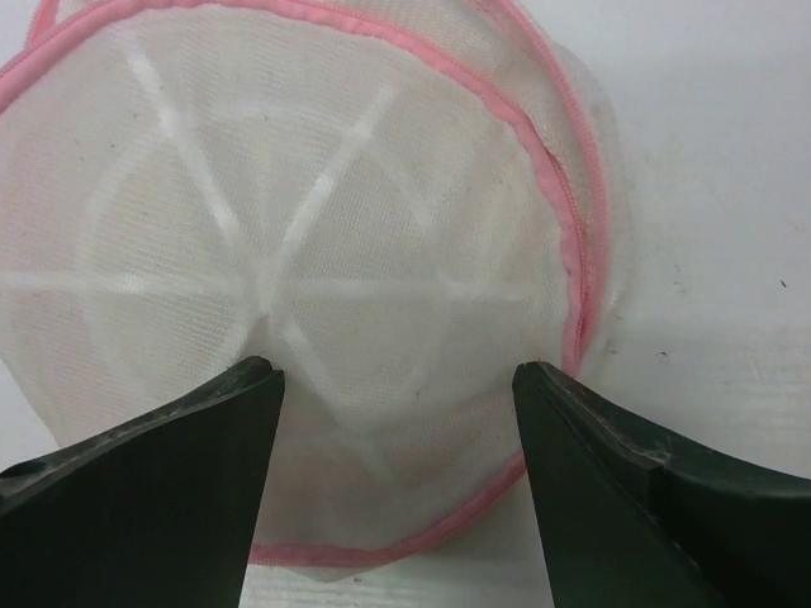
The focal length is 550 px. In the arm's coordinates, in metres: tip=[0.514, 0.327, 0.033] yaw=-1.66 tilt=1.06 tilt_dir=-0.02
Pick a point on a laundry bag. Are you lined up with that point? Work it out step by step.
Laundry bag: pixel (300, 183)
Spot straight below the gripper: (397, 371)
Offset right in the picture: about -0.026 m
Offset up in the picture: about 0.053 m
Picture right, in the arm's axes = (cos(yaw), sin(yaw)) = (cos(-1.66), sin(-1.66)) = (-0.089, -0.996)
Picture up, in the arm's axes = (-sin(yaw), cos(yaw)) = (0.996, -0.089)
Move = offset right * picture right + offset up * picture up = -0.026 * (-0.089, -0.996) + 0.053 * (0.996, -0.089) = (0.055, 0.021) m
Goal = tip + move = (0.514, 0.327) + (0.055, 0.021) = (0.569, 0.348) m
Distance to move = sqrt(0.055^2 + 0.021^2) = 0.059 m
Lined up (within 0.02 m)? 0.059 >= 0.02, so no
